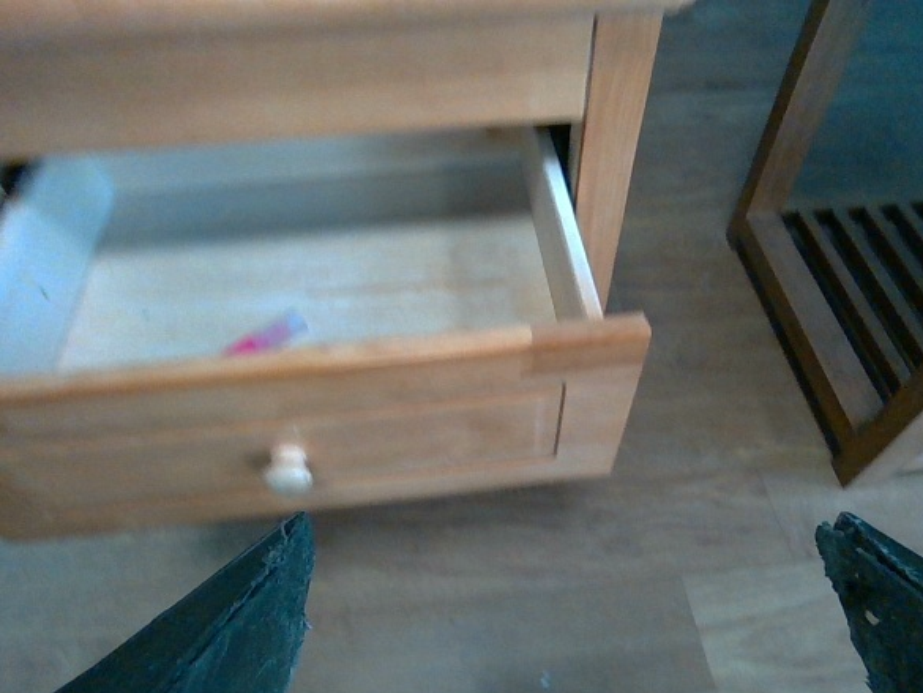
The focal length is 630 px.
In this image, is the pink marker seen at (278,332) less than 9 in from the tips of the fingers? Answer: no
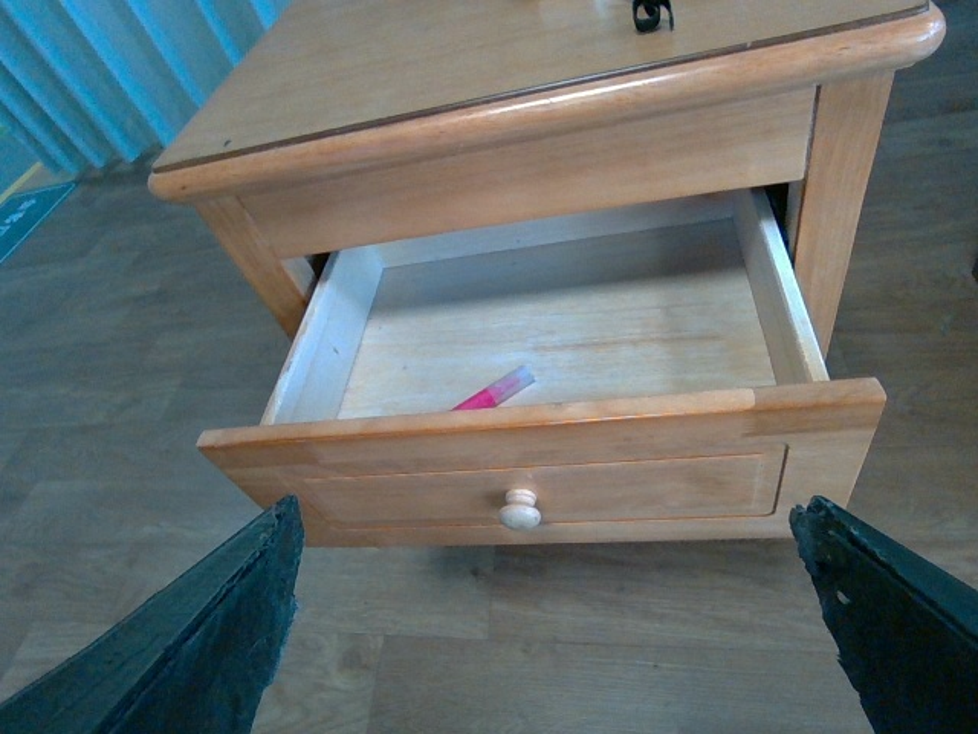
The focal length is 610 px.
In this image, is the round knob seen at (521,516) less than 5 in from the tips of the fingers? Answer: no
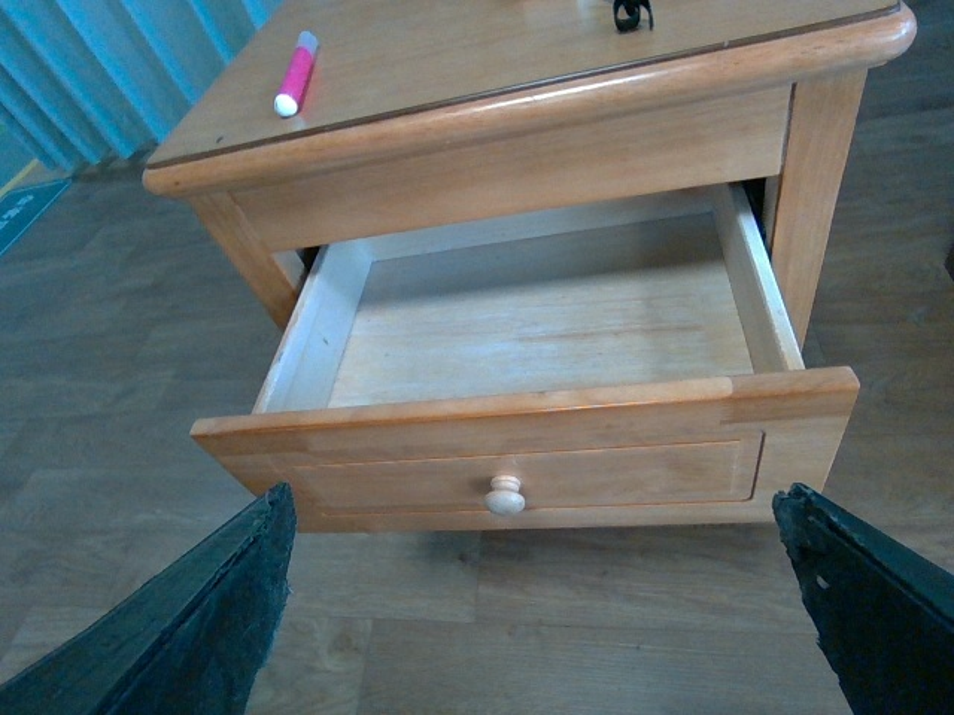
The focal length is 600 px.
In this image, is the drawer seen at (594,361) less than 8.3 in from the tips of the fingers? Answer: no
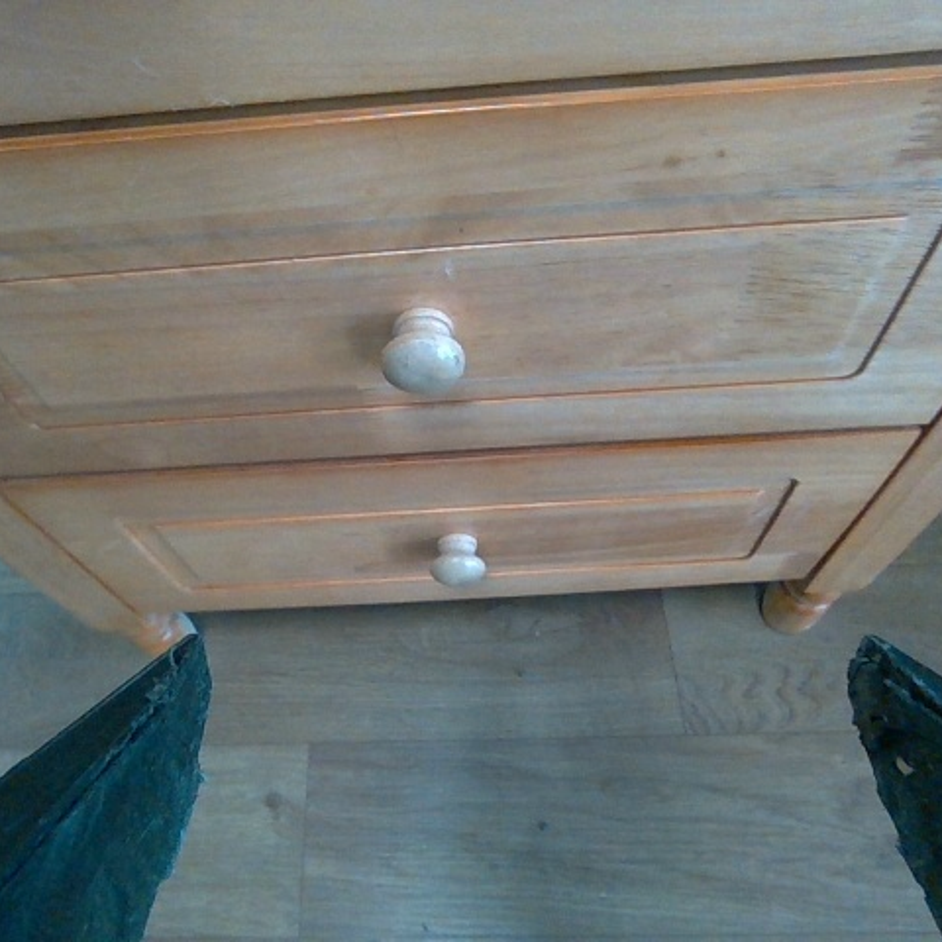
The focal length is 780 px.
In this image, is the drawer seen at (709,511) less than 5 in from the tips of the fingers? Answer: no
